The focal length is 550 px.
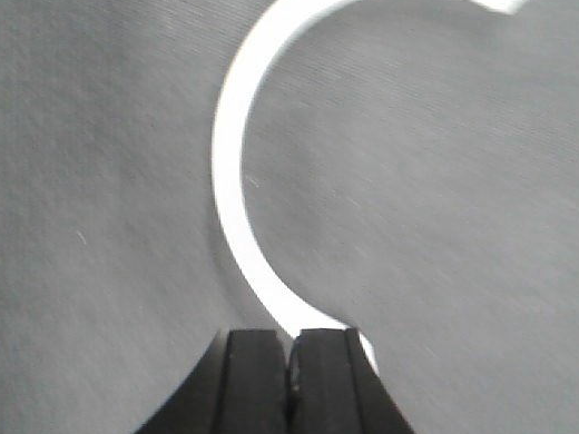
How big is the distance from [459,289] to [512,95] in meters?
0.080

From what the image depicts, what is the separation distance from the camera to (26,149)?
0.657 feet

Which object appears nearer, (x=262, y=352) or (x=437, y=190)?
(x=262, y=352)

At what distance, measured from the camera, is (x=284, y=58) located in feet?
0.692

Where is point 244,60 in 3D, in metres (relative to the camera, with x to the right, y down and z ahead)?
(-0.017, -0.058, 0.202)

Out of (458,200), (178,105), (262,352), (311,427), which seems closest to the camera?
(311,427)

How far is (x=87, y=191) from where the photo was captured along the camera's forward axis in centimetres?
20.2

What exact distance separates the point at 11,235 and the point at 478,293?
18.0 centimetres

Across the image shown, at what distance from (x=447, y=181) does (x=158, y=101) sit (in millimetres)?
116

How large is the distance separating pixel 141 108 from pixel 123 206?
0.121 ft

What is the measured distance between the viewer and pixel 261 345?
0.341 feet

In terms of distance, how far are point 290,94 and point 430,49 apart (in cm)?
5.8

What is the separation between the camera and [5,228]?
0.200 m

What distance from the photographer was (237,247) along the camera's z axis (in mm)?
203

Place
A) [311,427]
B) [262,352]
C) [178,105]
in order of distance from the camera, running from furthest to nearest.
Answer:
[178,105] → [262,352] → [311,427]

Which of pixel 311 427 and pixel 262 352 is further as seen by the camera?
pixel 262 352

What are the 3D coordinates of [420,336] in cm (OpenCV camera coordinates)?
(5.1, 4.7, 22.0)

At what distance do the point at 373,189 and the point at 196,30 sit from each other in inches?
3.54

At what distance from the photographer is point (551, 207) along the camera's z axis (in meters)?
0.226

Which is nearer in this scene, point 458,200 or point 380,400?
point 380,400

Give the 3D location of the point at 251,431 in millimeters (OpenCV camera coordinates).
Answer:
(-6, 32, 83)

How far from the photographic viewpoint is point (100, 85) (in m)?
0.201

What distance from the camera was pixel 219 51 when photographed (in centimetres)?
20.2
